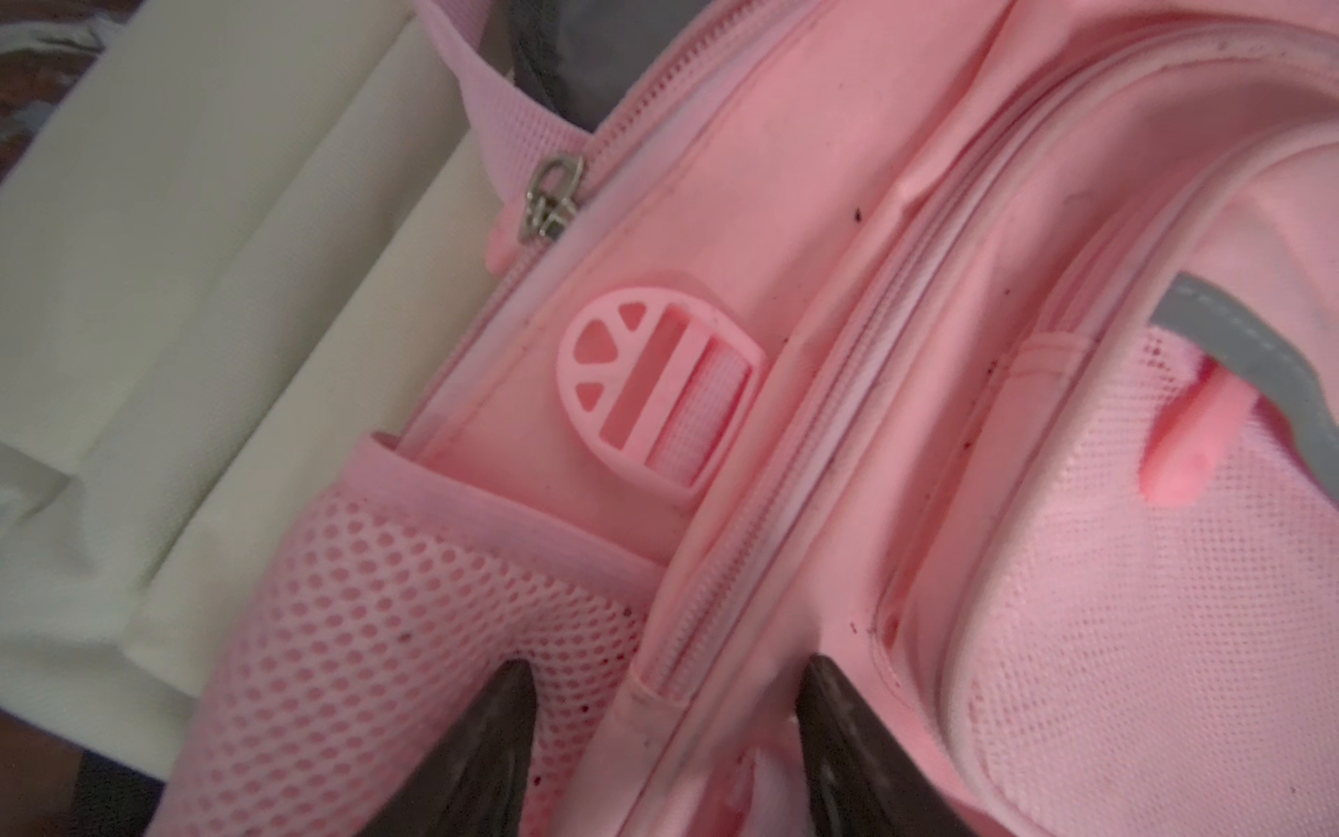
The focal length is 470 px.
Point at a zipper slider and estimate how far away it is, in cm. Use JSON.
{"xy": [551, 204], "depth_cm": 8.7}
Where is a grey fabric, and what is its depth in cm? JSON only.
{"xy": [1197, 312], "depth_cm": 8.3}
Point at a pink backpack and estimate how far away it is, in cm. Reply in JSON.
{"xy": [872, 428], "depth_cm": 8.8}
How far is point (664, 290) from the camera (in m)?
0.091
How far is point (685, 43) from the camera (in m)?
0.083
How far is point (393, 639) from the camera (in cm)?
8.0
